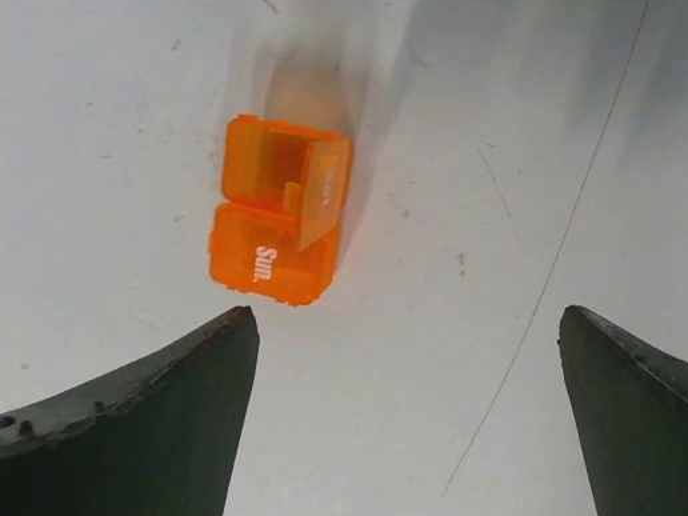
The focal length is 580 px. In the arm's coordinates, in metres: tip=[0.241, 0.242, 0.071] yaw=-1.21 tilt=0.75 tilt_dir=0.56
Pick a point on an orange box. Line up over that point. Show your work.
Orange box: at (286, 178)
Going straight down, the gripper lands at: (438, 277)
Offset right in the image: about -0.047 m
Offset up in the image: about 0.035 m
Image right, in the arm's axes = (cos(yaw), sin(yaw)) = (cos(-1.21), sin(-1.21)) = (0.353, -0.936)
Image up, in the arm's axes = (-sin(yaw), cos(yaw)) = (0.936, 0.353)
Move = offset right * image right + offset up * image up = -0.047 * (0.353, -0.936) + 0.035 * (0.936, 0.353) = (0.016, 0.056) m
Goal = tip + move = (0.241, 0.242) + (0.016, 0.056) = (0.257, 0.298) m
Distance to move = sqrt(0.016^2 + 0.056^2) = 0.058 m
Already lined up (within 0.02 m)? 0.058 >= 0.02, so no
